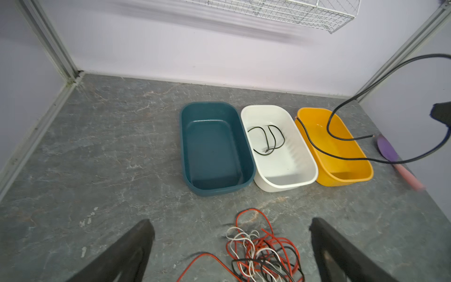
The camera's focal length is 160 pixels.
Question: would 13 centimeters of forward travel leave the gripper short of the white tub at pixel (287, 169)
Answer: yes

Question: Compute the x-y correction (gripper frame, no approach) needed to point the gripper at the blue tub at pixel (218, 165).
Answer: To line the gripper up with the blue tub at pixel (218, 165) in its own frame, it should move 0.9 inches to the left and 6.2 inches down.

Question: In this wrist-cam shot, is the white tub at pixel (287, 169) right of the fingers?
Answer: yes

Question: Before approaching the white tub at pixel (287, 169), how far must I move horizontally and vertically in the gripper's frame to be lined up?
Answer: Move the gripper 6.8 inches to the right and 7.5 inches down.

